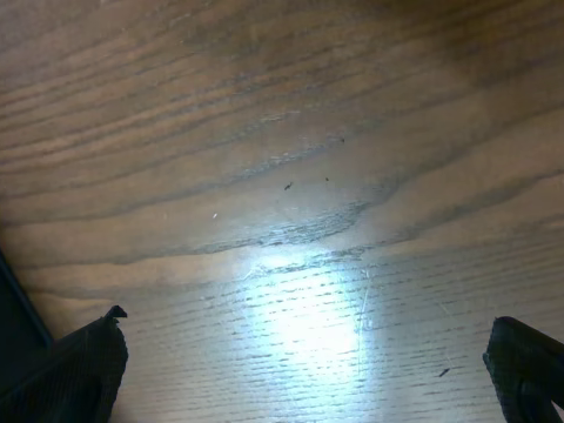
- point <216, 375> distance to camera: 21 cm
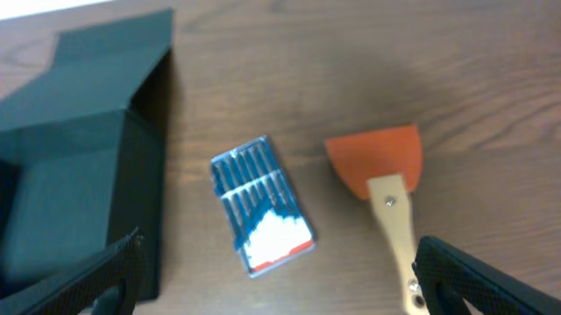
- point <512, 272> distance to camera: 24 cm
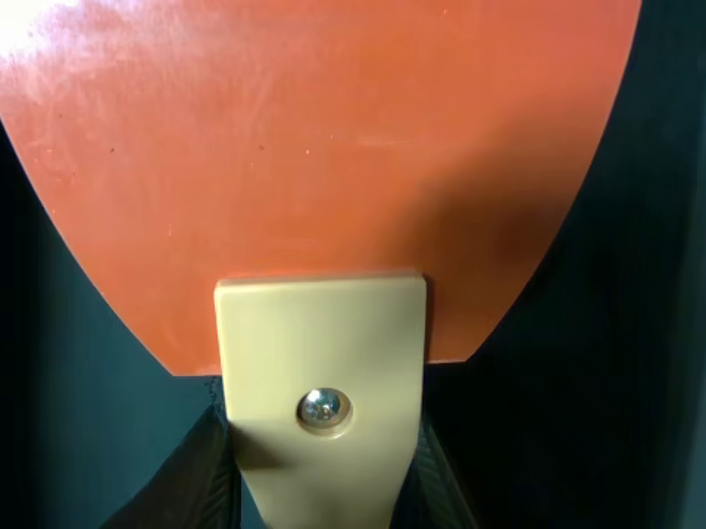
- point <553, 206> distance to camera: 7 cm
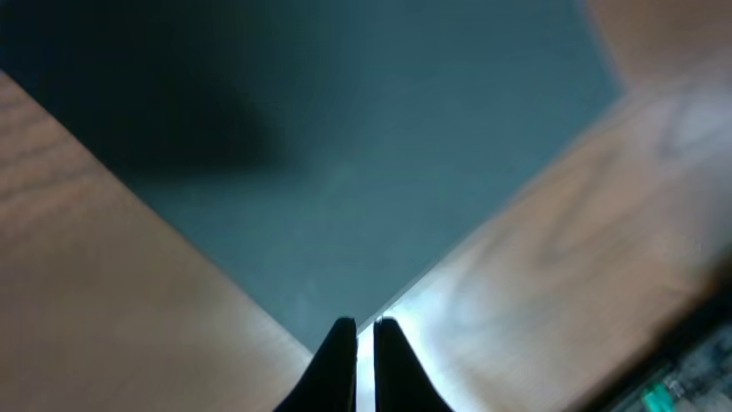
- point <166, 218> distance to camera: 14 cm
